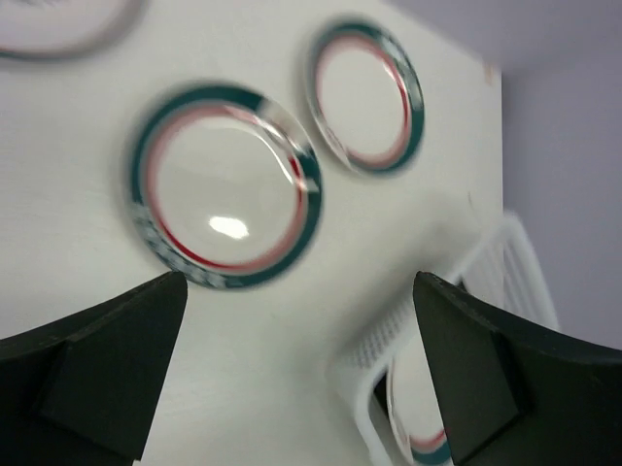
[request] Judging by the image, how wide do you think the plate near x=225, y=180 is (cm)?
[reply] ~19.3 centimeters
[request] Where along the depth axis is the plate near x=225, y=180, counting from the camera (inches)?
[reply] ~14.4 inches
